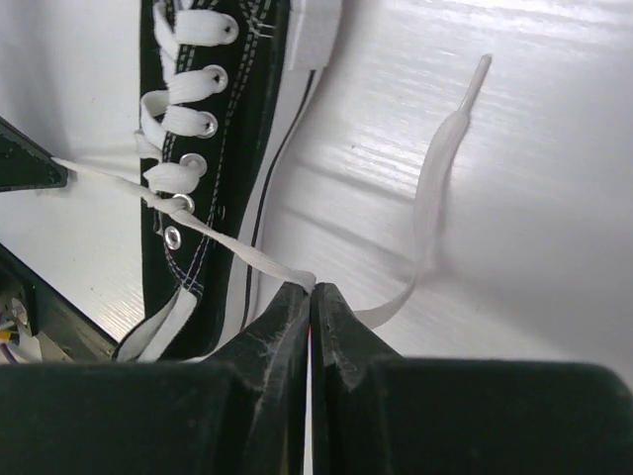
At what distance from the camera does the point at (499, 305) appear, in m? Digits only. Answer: 0.162
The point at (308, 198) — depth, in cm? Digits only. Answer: 19.7
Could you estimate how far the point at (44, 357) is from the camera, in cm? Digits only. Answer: 46.0
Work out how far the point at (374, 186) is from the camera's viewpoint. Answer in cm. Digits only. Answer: 17.6
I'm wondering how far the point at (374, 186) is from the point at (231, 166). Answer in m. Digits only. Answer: 0.058
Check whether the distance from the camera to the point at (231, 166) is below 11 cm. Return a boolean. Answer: false
